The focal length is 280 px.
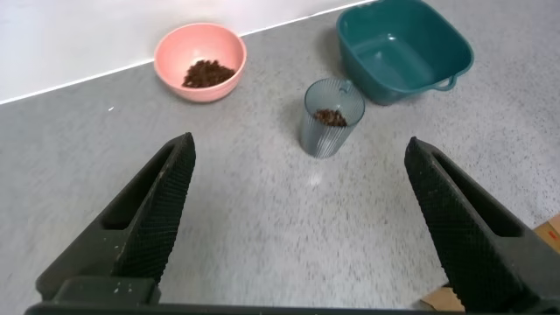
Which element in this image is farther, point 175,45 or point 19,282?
point 175,45

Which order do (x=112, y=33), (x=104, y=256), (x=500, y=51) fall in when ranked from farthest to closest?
(x=500, y=51) → (x=112, y=33) → (x=104, y=256)

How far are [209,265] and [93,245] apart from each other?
342 millimetres

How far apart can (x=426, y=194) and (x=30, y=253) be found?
1.596 ft

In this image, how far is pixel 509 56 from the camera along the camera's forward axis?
598mm

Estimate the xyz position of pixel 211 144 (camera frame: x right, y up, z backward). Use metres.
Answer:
(-0.104, 0.019, -0.467)

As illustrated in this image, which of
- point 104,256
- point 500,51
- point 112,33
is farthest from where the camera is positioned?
point 500,51

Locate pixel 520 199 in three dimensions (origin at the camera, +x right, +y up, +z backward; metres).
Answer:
(0.401, -0.070, -0.456)

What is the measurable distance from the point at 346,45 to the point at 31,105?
543 mm

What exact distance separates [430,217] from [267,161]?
0.364 metres

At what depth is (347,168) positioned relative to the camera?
46.1 centimetres

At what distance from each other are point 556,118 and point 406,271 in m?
0.444

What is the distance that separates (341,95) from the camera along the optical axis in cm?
41.4

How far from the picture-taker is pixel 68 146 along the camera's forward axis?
44.9 cm

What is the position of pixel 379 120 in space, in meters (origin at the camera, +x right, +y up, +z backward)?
(0.188, 0.065, -0.506)

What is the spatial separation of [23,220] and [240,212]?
305 mm

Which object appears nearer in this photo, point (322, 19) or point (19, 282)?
point (19, 282)

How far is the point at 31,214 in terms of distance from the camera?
1.310 feet

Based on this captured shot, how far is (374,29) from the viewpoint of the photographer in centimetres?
57.1

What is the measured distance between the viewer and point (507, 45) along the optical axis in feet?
2.004

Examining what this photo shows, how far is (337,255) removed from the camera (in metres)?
0.399

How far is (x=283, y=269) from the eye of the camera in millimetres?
387
